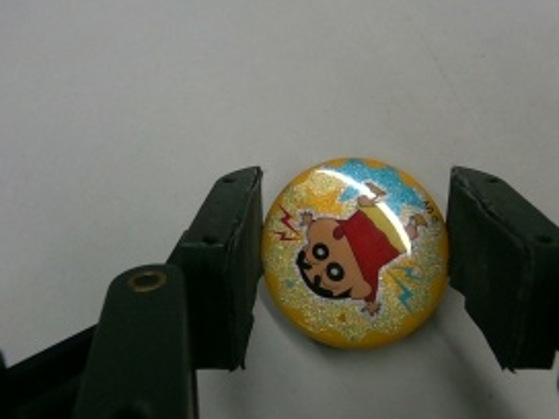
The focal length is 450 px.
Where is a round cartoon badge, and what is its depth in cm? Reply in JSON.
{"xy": [354, 235], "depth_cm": 8.9}
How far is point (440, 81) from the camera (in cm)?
14.1
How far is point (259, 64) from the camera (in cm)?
14.6
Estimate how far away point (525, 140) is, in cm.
13.1
